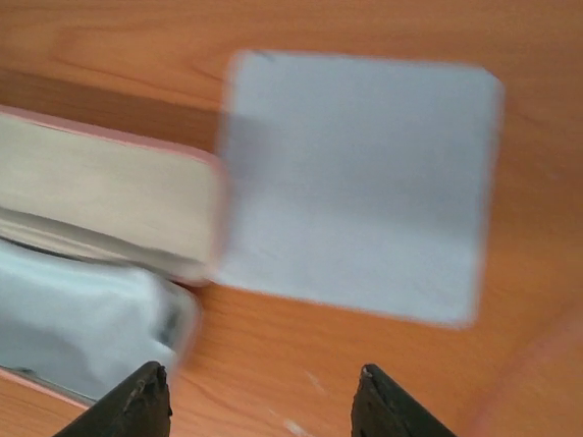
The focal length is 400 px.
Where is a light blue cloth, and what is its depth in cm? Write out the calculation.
Location: (78, 323)
Opposite edges: (41, 378), (67, 258)
Apparent size = sqrt((67 - 41)**2 + (378 - 258)**2) = 123 px
Physical size ~ 6.1 cm
Distance = focal length * physical size / apparent size = 400 * 6.1 / 123 = 19.8 cm
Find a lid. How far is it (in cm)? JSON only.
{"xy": [60, 185], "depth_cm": 22.0}
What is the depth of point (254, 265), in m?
0.21
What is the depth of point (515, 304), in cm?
19.3
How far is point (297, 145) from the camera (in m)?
0.22
